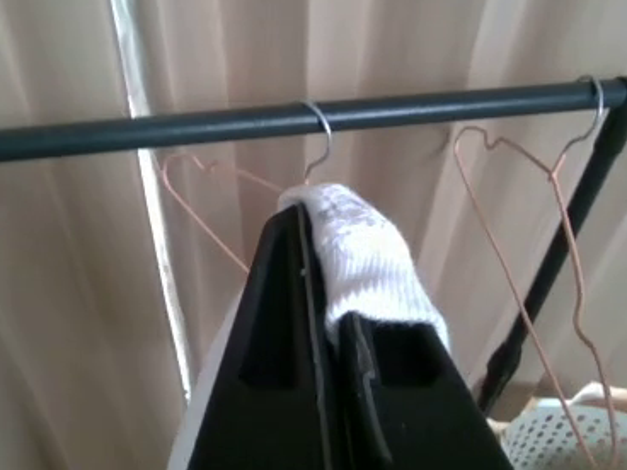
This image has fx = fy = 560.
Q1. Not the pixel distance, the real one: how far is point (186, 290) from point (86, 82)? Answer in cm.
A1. around 35.9 cm

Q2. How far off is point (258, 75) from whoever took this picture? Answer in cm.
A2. around 66.0 cm

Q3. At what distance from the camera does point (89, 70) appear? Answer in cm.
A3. around 58.6 cm

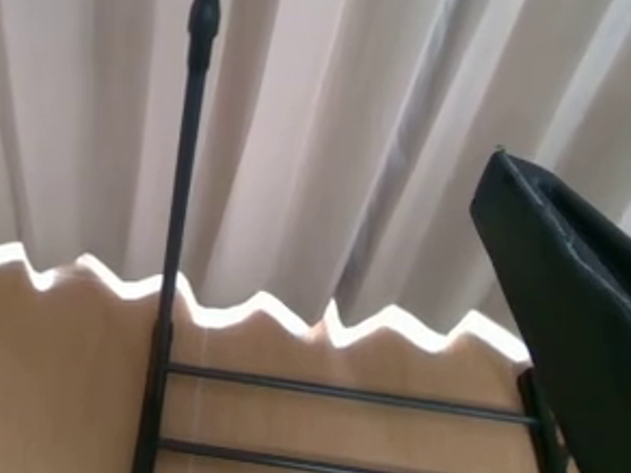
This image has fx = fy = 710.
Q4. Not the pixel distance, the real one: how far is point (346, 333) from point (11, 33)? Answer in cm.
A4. around 91.6 cm

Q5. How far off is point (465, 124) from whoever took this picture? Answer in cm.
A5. around 120.3 cm

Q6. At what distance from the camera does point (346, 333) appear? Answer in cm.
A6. around 156.1 cm

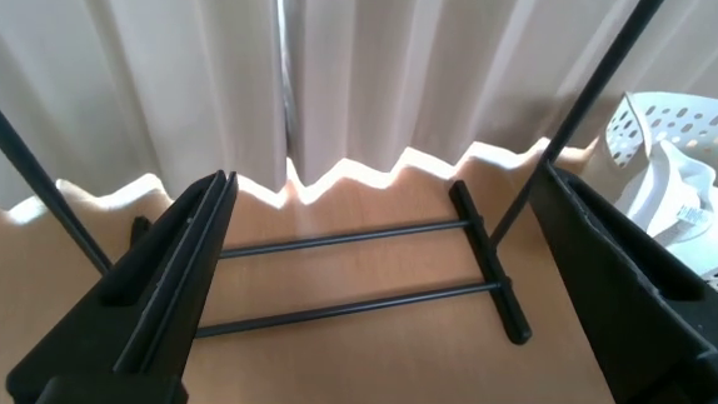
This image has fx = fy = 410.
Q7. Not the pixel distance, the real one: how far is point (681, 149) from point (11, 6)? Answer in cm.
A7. around 128.9 cm

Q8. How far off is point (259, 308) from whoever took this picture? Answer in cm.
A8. around 82.3 cm

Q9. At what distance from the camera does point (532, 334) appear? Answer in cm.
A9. around 82.1 cm

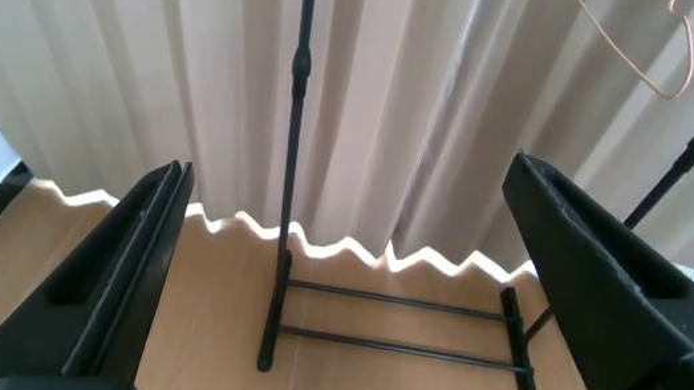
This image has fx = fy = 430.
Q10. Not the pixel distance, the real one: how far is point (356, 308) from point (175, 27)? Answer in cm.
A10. around 95.1 cm

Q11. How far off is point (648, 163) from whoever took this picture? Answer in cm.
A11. around 119.2 cm

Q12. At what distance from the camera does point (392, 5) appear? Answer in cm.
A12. around 93.0 cm

